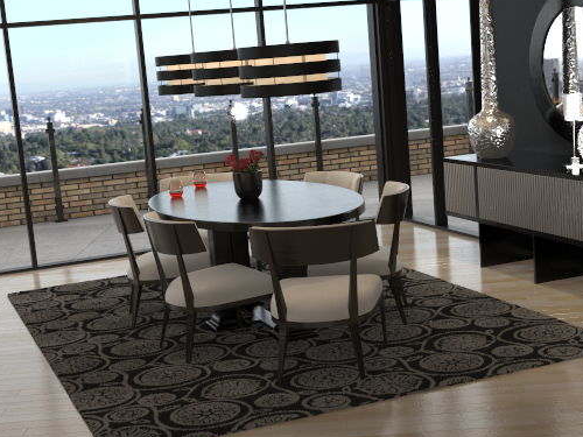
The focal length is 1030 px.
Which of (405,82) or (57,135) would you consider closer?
(57,135)

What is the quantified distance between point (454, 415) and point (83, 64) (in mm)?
5286

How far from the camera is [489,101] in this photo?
7.39 m

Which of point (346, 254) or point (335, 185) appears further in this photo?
point (335, 185)

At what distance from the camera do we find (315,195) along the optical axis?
6.26 metres

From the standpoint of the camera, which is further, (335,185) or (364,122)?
(364,122)

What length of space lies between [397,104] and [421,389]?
16.7 ft

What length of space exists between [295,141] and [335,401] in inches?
193

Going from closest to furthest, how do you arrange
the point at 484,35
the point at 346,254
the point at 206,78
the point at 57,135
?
the point at 346,254
the point at 206,78
the point at 484,35
the point at 57,135

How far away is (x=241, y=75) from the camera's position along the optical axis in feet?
17.6

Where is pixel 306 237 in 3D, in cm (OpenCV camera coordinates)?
(7, 9, 494)

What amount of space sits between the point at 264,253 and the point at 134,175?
410cm

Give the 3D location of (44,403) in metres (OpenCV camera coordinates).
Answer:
(-1.24, 0.93, 5.15)

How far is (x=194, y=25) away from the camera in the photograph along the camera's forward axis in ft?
29.4

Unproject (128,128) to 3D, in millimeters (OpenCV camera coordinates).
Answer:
(-1401, -772, 8880)

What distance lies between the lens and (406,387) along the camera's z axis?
4.91 meters

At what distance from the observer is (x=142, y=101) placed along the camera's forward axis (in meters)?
8.89

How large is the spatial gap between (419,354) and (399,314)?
0.86m

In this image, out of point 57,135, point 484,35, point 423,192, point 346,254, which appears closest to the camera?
point 346,254

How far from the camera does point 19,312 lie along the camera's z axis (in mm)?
7113

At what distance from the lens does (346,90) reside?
9.55 metres

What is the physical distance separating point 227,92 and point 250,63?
230mm

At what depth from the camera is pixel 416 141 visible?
9320 millimetres
